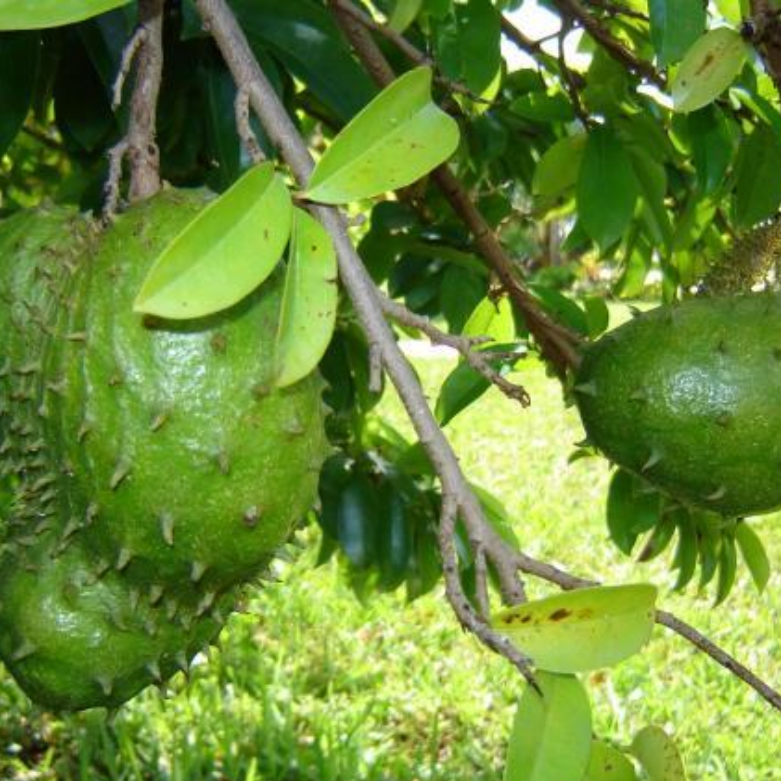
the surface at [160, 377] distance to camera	864 mm
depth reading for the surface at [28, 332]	944 mm
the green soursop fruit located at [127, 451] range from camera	869 mm
